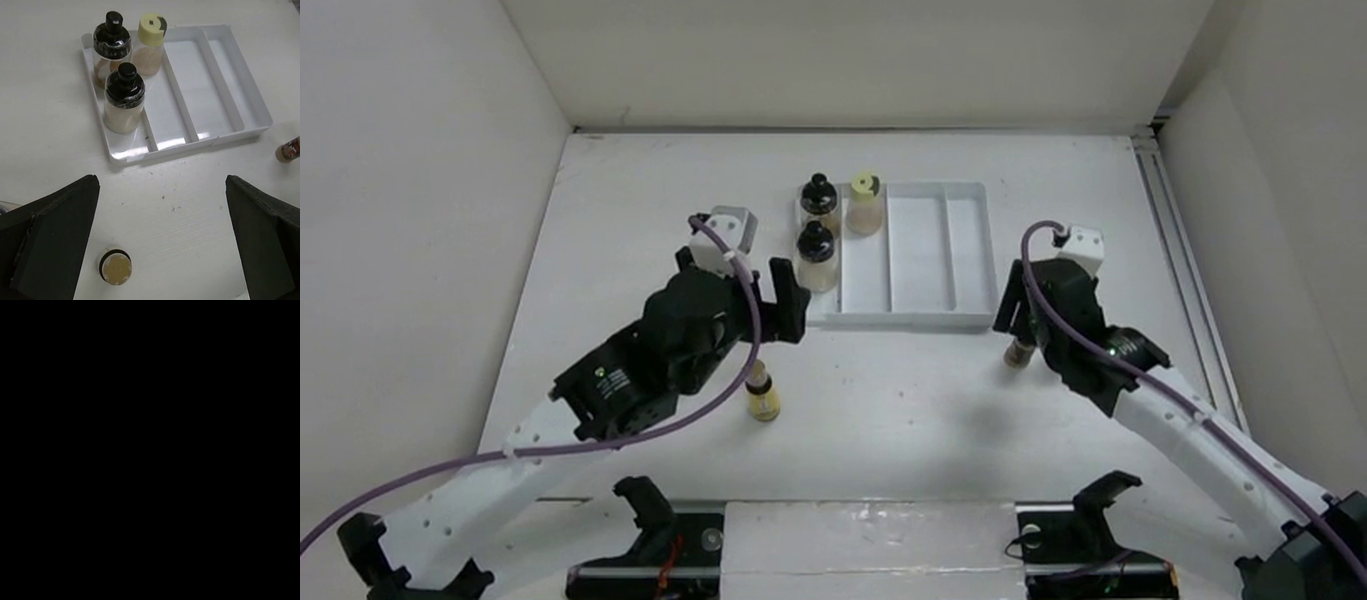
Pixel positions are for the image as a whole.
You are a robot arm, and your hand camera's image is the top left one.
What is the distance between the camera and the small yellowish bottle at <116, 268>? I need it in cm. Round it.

Looks like 23 cm.

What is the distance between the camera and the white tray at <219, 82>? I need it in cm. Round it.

Looks like 53 cm.

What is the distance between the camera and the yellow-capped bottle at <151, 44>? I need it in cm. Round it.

Looks like 42 cm.

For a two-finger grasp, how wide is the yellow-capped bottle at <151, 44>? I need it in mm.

About 51 mm.

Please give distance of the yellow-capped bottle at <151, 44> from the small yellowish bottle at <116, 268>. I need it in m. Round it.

That's roughly 0.36 m.

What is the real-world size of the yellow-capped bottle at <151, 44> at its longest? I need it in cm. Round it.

It's 12 cm long.

